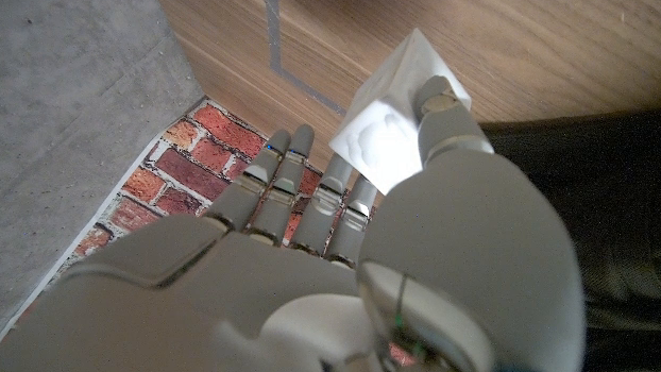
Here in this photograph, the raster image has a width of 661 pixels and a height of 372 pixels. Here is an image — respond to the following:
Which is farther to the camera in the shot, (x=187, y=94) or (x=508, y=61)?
(x=187, y=94)

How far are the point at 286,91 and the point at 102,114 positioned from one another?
31.5 centimetres

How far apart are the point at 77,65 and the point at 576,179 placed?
2.048 ft

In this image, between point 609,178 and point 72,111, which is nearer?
point 609,178

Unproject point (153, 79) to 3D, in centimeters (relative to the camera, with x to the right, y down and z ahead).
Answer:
(-34.0, -18.9, 46.0)

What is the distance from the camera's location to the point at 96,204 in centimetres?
48.4

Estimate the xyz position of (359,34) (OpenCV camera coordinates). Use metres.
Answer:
(0.031, -0.148, 0.254)

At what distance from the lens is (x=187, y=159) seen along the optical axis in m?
0.574

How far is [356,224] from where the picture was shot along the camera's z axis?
140mm

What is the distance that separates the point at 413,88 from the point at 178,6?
0.440 metres

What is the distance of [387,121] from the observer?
11.2 centimetres

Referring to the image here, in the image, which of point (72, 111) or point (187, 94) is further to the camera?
point (187, 94)

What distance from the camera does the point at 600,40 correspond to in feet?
0.536

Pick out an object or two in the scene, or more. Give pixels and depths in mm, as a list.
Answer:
- small white block [391, 127]: 113 mm

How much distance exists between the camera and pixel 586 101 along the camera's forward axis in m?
0.194

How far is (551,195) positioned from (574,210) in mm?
38

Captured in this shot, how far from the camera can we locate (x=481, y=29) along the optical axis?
0.635 ft

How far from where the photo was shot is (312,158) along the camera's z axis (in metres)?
0.572
